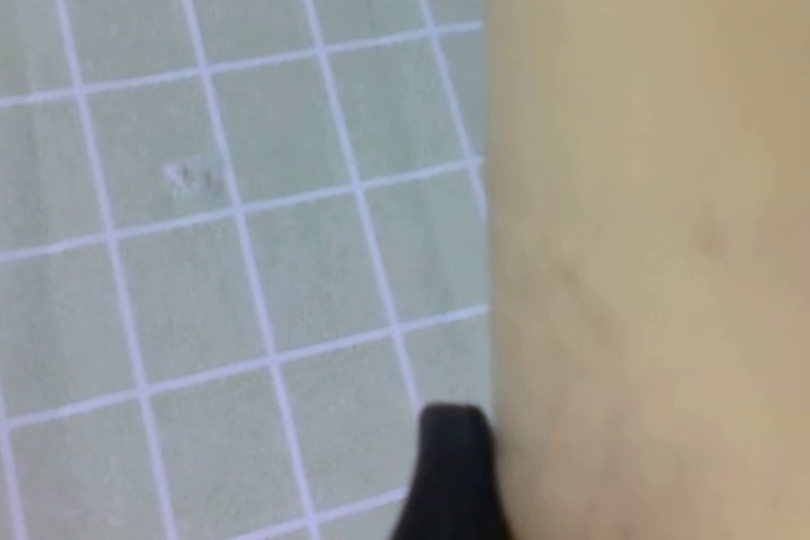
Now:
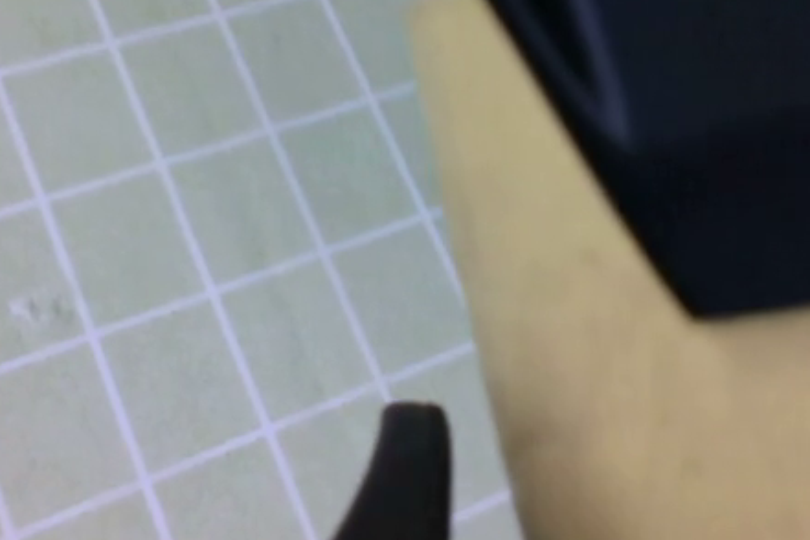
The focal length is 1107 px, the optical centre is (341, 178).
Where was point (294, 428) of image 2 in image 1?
[421, 333]
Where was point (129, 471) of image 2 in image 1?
[259, 347]
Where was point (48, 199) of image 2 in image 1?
[210, 70]
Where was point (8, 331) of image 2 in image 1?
[160, 194]
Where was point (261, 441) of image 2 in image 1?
[388, 340]
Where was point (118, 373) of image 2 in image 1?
[259, 251]
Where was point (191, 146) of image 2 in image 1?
[354, 38]
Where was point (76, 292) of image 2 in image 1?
[227, 166]
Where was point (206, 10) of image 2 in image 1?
out of view
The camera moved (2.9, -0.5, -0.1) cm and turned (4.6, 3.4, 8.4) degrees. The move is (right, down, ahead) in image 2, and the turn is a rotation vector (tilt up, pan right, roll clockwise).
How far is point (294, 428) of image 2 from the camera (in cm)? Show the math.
Same point in image 1: (421, 333)
Lens distortion: small
Corrected for the turn = (421, 333) rotated by (-4.6, -3.4, -8.4) degrees = (385, 415)
Parallax in x = 385 - 294 = 91 px
Pixels from centre = 385 - 341 = 44 px
Depth = (focal length * move right - pixels from centre * move ahead) / parallax = (1107 * 2.9 - 44 * (-0.1)) / 91 = (3210.3 - (-4.4)) / 91 = 3214.7 / 91 = 35.3 cm
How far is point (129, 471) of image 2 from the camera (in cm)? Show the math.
Same point in image 1: (259, 347)
Lens distortion: small
Corrected for the turn = (259, 347) rotated by (-4.6, -3.4, -8.4) degrees = (224, 456)
Parallax in x = 224 - 129 = 95 px
Pixels from centre = 224 - 341 = -117 px
Depth = (focal length * move right - pixels from centre * move ahead) / parallax = (1107 * 2.9 - (-117) * (-0.1)) / 95 = (3210.3 - 11.7) / 95 = 3198.6 / 95 = 33.7 cm
